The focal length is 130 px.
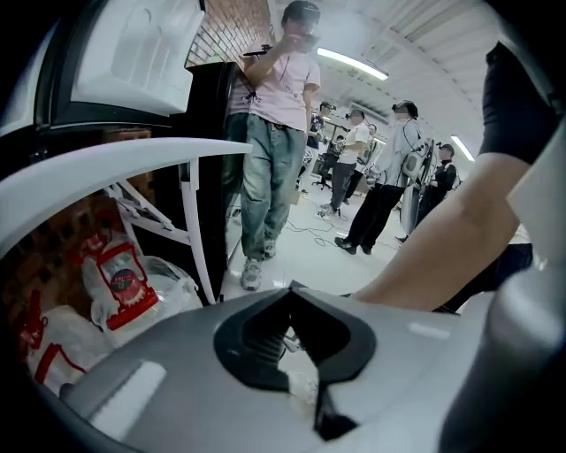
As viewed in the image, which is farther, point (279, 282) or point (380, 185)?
point (380, 185)

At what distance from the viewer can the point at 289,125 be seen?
584 mm

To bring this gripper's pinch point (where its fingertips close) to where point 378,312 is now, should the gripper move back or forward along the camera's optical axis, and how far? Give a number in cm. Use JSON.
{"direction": "back", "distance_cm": 5.3}

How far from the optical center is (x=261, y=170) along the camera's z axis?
0.660 metres

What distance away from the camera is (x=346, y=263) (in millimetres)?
1138

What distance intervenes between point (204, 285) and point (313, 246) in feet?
3.300

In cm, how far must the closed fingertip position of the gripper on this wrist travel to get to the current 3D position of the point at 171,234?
37.8

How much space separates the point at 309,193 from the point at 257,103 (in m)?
2.306

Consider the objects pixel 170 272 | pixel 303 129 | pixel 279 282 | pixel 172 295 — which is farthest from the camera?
pixel 279 282

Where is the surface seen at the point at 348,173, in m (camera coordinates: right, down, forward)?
(0.923, -0.736, 1.774)

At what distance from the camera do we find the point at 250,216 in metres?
0.722

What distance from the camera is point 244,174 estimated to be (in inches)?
26.57

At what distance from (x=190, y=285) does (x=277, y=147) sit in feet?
2.240

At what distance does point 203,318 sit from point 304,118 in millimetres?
860

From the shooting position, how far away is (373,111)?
2.883 meters

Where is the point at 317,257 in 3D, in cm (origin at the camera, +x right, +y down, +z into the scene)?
(27.4, 28.6, 112.7)

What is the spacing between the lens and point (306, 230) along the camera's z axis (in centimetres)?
145.9

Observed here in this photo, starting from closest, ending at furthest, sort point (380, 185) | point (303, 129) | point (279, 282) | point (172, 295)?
point (172, 295)
point (303, 129)
point (279, 282)
point (380, 185)

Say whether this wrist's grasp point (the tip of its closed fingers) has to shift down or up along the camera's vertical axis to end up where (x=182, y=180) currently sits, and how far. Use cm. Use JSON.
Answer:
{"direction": "up", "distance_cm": 14.1}

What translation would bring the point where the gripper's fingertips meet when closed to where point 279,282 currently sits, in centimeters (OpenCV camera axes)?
(-5.0, 32.6, 71.3)

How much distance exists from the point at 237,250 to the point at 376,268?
4.288ft

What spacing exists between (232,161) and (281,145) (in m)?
0.271

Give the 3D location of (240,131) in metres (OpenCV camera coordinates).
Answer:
(-0.232, -0.485, 0.595)

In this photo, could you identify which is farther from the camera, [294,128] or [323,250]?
[323,250]

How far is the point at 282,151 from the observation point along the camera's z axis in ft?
2.127

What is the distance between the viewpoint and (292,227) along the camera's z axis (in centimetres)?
143.6

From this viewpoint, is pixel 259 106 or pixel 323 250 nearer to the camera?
pixel 259 106
